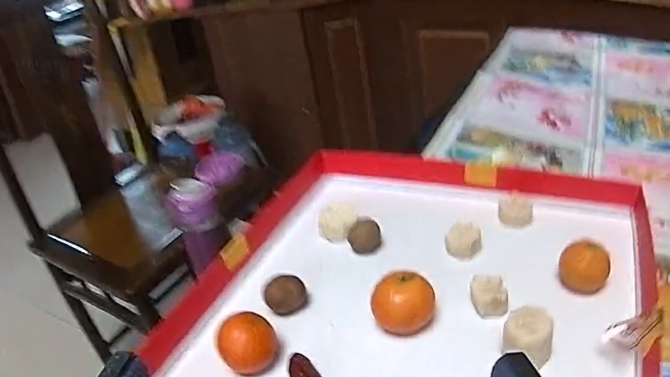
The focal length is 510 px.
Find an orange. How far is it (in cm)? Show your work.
Pixel: (248, 343)
Endpoints: (226, 318), (268, 368)
Apparent size = √((268 - 226)² + (368 - 318)²) = 65 px
True size ≈ 3.5 cm
Depth = focal length × true size / apparent size = 510 × 3.5 / 65 = 27.5 cm
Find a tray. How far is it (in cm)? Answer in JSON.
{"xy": [648, 322], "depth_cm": 21.6}
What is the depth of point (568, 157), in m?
0.443
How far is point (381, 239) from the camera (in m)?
0.363
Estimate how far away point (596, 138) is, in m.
0.466
